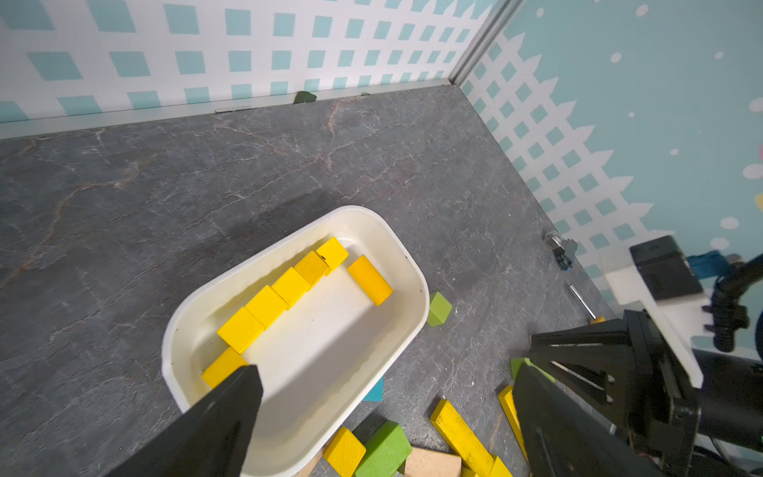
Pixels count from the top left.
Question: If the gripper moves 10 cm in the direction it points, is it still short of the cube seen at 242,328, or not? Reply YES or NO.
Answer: YES

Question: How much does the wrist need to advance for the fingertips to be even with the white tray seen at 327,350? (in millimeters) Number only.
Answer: 155

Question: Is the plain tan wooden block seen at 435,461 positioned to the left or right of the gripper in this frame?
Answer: right

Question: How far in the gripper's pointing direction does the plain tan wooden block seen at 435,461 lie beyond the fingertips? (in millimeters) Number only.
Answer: 96

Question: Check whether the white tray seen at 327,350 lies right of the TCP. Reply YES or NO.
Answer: NO

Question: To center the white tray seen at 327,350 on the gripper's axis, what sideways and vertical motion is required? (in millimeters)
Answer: 67 left and 167 down

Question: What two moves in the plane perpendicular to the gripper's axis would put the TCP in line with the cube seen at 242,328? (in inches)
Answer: 5.4 left and 4.2 down

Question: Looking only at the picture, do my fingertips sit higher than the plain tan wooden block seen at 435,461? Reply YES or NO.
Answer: YES

